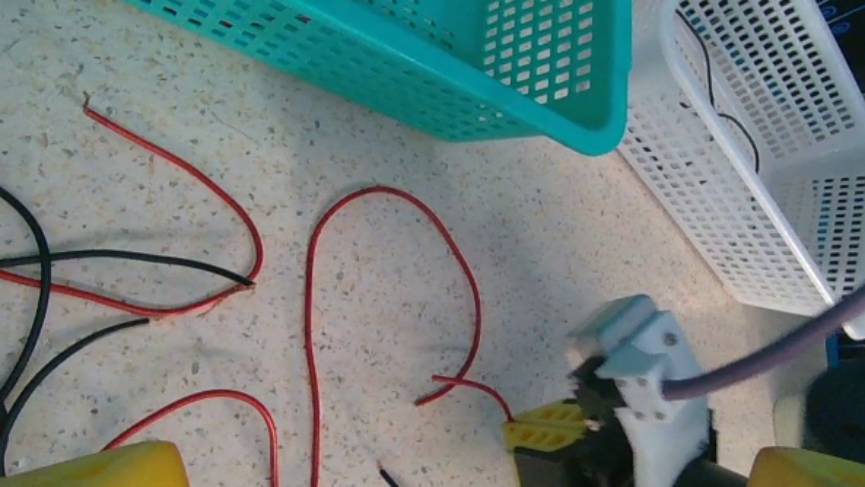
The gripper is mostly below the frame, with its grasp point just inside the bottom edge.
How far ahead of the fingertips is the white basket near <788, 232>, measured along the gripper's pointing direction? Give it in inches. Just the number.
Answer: 12.3
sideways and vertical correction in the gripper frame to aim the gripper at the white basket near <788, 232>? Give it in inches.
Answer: 9.2 to the right, then 3.5 down
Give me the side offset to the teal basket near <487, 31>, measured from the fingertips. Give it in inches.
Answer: 0.5 to the right
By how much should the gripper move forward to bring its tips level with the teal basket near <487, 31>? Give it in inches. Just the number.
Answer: 13.4
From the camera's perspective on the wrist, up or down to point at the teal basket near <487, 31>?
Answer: up
